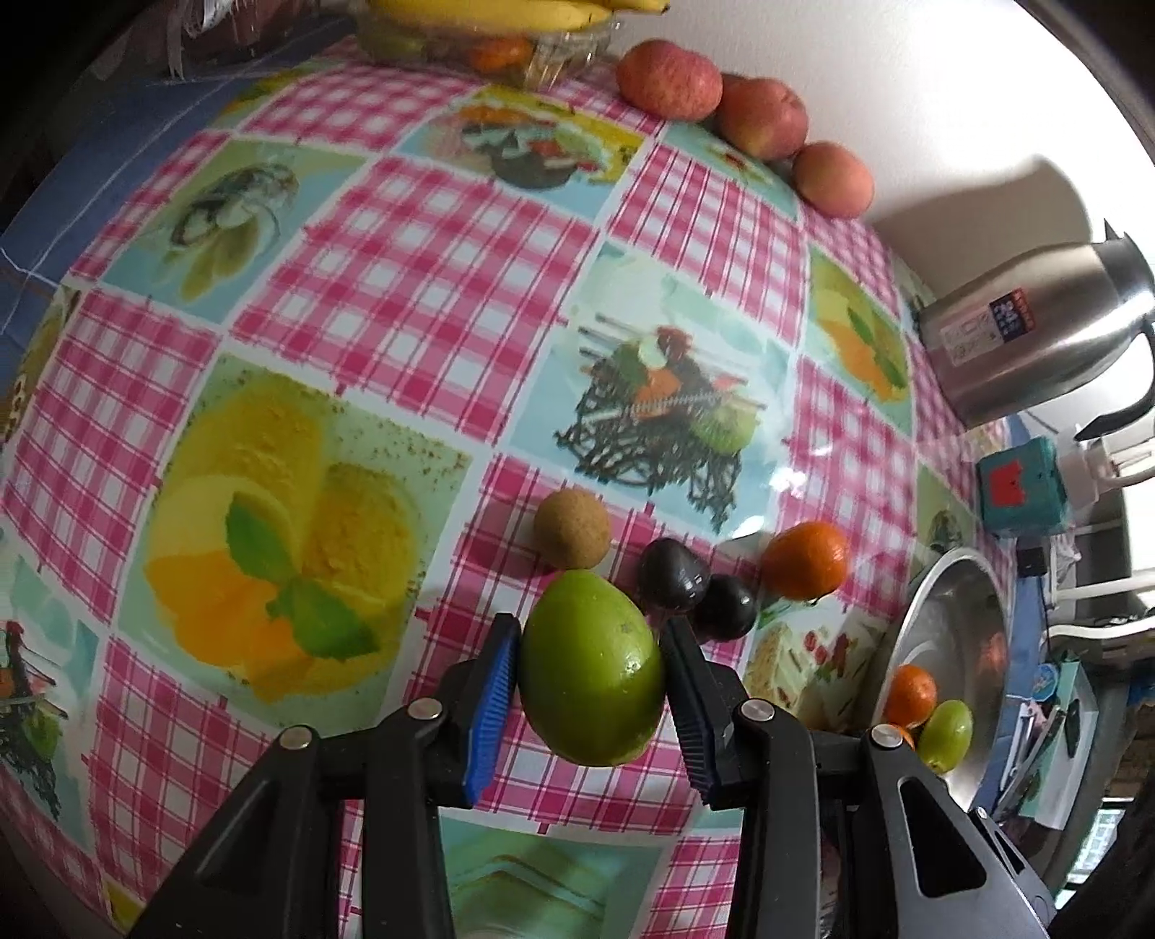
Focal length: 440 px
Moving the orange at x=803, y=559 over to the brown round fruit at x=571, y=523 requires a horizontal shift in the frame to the left.
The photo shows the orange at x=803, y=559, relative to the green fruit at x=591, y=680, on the right.
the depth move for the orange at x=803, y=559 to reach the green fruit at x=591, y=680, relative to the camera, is closer
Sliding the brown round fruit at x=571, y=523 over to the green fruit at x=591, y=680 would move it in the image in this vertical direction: down.
